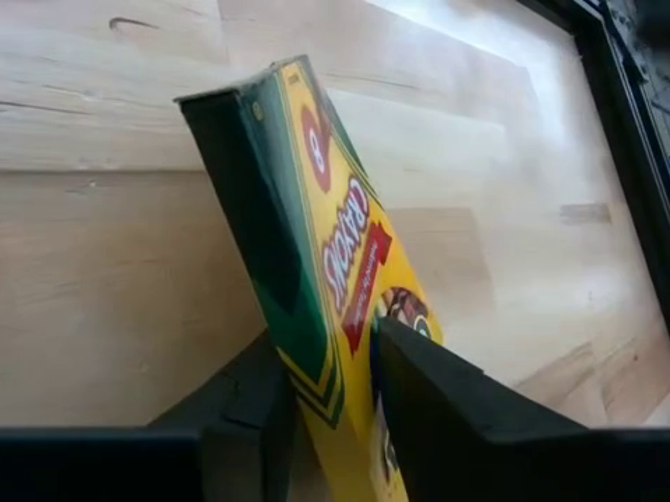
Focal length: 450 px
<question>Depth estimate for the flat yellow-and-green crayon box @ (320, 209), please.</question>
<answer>Approximately 89 mm.</answer>
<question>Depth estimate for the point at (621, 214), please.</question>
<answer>Approximately 340 mm.</answer>
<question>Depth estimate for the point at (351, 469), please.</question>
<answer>Approximately 91 mm.</answer>
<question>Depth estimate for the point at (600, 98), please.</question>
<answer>Approximately 363 mm.</answer>
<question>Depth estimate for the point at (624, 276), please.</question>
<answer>Approximately 308 mm.</answer>
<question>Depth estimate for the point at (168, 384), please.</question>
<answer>Approximately 93 mm.</answer>
